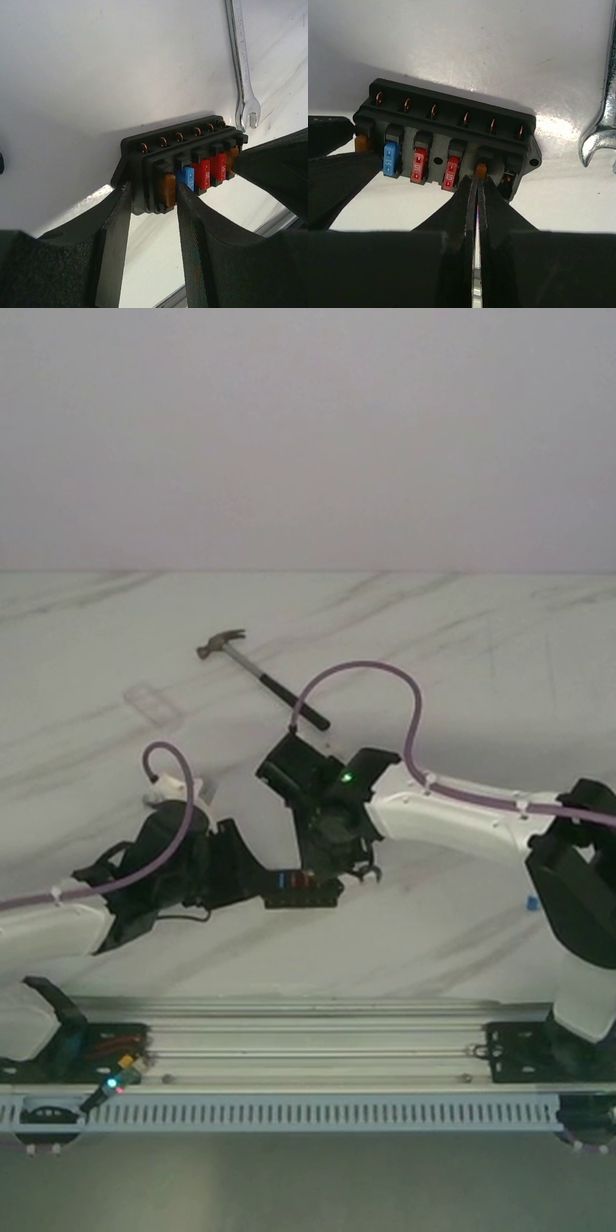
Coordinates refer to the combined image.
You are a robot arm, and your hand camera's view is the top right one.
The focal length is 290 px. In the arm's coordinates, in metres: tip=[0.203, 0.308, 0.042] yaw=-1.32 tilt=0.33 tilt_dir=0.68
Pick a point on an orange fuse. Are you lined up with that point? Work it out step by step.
Orange fuse: at (482, 168)
Spot straight below the gripper: (475, 170)
Gap right in the picture ~ 0.005 m
Gap up in the picture ~ 0.007 m
Picture right, in the arm's axes = (cos(yaw), sin(yaw)) = (cos(-1.32), sin(-1.32)) = (0.248, -0.969)
Picture up, in the arm's axes = (-sin(yaw), cos(yaw)) = (0.969, 0.248)
Move = gap right * picture right + gap up * picture up = 0.005 * (0.248, -0.969) + 0.007 * (0.969, 0.248) = (0.008, -0.003) m
New position = tip + move = (0.203, 0.308) + (0.008, -0.003) = (0.211, 0.305) m
Distance to move = sqrt(0.008**2 + (-0.003)**2) = 0.009 m
Lined up (within 0.02 m)? 0.009 < 0.02, so yes
